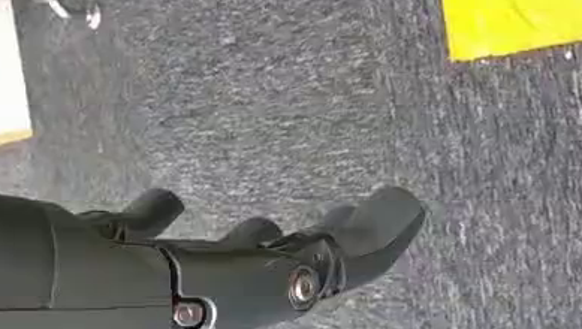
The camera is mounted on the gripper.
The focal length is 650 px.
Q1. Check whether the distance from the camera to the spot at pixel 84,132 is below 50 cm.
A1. no

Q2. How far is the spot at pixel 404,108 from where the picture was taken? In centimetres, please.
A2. 69.3 cm

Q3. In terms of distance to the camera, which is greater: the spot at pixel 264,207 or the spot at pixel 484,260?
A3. the spot at pixel 264,207

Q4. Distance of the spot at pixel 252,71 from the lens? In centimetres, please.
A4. 84.4 cm

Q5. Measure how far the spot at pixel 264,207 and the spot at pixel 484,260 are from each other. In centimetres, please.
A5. 31.5 cm

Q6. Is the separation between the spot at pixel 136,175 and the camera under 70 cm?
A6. no

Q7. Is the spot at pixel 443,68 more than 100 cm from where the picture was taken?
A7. no

